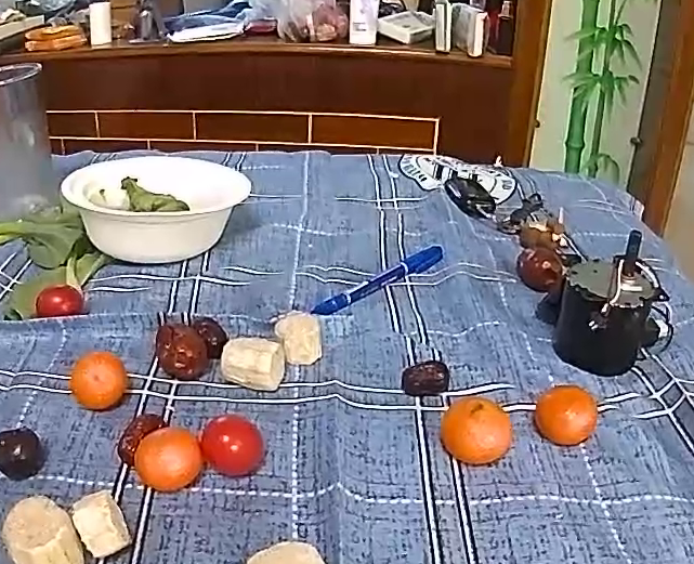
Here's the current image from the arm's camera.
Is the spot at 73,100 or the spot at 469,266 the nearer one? the spot at 469,266
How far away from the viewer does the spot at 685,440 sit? It's roughly 13.2 in from the lens.
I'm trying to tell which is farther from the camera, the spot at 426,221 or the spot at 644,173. The spot at 644,173, it's more distant.
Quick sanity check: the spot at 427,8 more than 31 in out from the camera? yes
